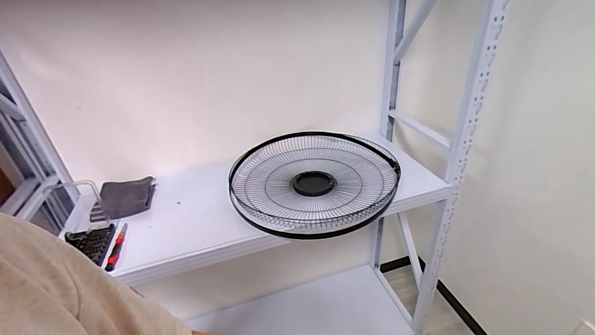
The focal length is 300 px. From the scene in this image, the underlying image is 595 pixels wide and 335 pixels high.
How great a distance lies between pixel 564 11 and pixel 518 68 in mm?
186

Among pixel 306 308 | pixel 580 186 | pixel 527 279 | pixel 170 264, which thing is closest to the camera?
pixel 170 264

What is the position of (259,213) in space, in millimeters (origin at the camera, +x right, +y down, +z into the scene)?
(-97, 118, 758)

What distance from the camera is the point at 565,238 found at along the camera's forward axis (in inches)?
43.95

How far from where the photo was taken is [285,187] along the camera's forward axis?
92.4cm

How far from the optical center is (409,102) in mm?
1214

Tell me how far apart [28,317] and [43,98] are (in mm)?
894

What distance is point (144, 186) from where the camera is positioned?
0.960m

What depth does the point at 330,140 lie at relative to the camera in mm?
1179

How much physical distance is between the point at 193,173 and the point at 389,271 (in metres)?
1.291

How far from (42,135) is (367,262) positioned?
4.718ft

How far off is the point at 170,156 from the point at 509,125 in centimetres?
121.6

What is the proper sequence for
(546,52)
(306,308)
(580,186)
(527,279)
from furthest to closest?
(306,308) → (527,279) → (580,186) → (546,52)

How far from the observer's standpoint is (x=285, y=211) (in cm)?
82.7

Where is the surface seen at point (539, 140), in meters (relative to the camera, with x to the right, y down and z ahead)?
(0.870, -0.099, 1.073)

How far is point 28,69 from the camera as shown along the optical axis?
2.688ft

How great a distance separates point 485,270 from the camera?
1.328m

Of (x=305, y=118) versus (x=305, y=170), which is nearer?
(x=305, y=170)

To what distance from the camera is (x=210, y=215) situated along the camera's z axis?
107.7 cm

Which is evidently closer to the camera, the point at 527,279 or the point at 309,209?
the point at 309,209

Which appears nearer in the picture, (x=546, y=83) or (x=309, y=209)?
(x=309, y=209)

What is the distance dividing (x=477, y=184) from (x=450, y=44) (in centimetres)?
58.8

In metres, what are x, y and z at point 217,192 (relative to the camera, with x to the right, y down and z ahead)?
(-0.286, 0.090, 1.060)
